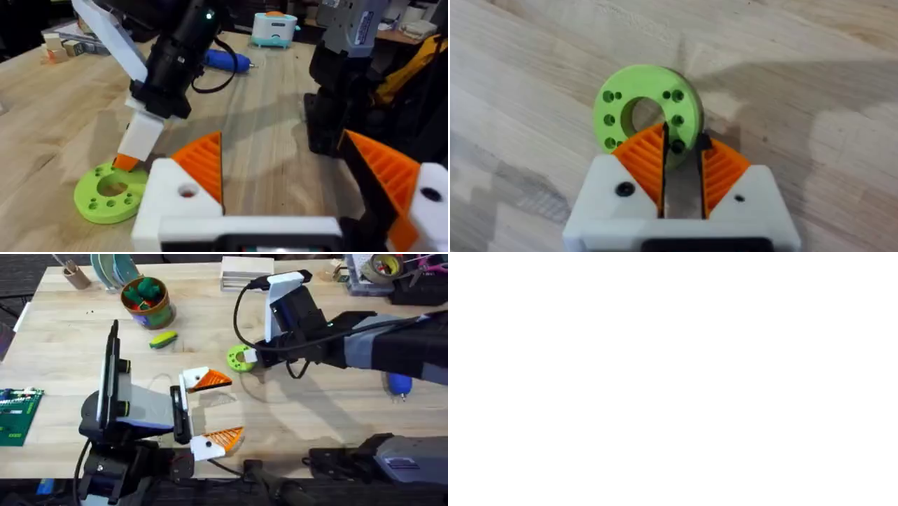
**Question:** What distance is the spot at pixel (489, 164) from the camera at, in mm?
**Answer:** It's 273 millimetres away.

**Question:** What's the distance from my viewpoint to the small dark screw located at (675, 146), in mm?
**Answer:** Close to 201 millimetres.

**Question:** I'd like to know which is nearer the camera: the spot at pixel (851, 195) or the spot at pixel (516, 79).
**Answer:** Pretty sure it's the spot at pixel (851, 195).

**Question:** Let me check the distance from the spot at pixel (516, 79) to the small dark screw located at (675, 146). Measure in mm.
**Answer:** Estimated: 172 millimetres.

